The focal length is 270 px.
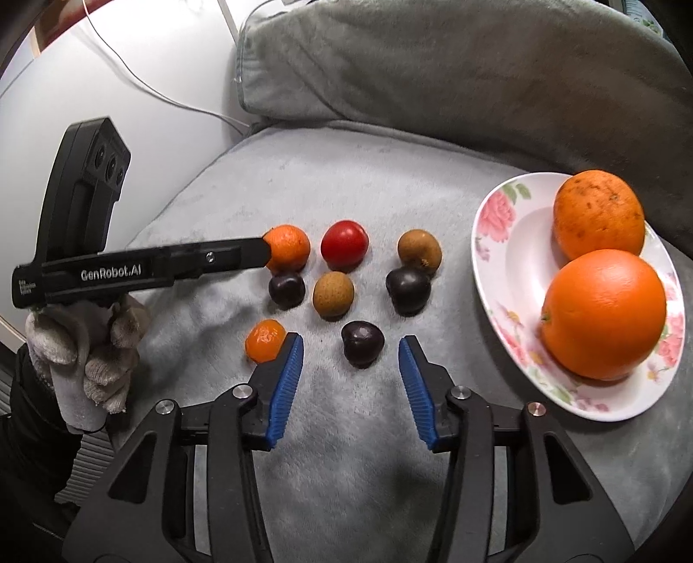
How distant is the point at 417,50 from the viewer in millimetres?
180

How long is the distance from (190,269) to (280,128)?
351mm

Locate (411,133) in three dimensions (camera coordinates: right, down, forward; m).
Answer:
(0.076, -0.167, 0.281)

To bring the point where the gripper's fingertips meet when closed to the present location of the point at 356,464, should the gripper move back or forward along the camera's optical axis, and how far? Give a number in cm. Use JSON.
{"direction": "back", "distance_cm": 2.2}

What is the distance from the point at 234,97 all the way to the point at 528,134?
44.6cm

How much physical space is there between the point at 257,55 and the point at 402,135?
0.891 feet

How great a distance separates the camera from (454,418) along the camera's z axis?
0.068m

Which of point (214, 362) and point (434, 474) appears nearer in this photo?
point (434, 474)

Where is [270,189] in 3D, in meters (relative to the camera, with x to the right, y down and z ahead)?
(-0.086, -0.092, 0.276)

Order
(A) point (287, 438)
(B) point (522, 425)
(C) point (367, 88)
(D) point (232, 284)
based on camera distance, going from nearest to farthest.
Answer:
1. (B) point (522, 425)
2. (A) point (287, 438)
3. (D) point (232, 284)
4. (C) point (367, 88)

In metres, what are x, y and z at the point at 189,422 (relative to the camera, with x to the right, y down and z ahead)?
(-0.049, 0.046, 0.062)

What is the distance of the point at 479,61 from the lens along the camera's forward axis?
0.503 ft

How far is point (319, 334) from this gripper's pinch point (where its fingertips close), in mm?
36

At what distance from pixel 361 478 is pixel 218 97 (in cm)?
51.8

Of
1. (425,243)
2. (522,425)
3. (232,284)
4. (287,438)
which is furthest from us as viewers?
(232,284)

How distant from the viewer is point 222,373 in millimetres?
155

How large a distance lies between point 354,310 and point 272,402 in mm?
97

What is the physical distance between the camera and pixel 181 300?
205 millimetres

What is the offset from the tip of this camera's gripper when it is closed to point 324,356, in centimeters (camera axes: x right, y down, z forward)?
(-1.5, 1.2, 2.1)

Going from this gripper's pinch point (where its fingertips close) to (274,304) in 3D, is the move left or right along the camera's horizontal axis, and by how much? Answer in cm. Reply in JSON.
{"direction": "left", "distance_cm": 5.3}

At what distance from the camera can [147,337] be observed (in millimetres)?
189

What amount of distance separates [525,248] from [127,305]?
263 mm

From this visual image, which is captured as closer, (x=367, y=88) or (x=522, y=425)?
(x=522, y=425)

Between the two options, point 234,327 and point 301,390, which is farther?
point 234,327

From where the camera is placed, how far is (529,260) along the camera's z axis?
0.146 m

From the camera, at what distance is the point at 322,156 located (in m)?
0.292

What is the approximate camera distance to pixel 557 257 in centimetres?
14.2
